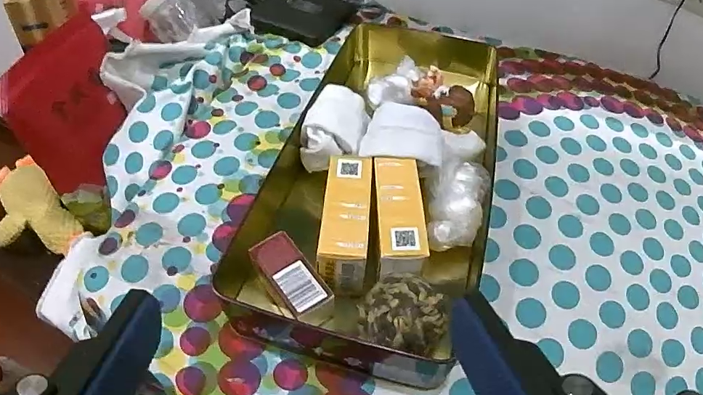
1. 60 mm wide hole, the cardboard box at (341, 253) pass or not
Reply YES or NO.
YES.
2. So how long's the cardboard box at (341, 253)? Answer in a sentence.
Based on the photo, the length of the cardboard box at (341, 253) is estimated at 95 mm.
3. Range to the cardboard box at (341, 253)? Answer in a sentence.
Relative to the camera, the cardboard box at (341, 253) sits at a depth of 260 mm.
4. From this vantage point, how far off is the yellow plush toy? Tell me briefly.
The yellow plush toy sits 507 mm from the camera.
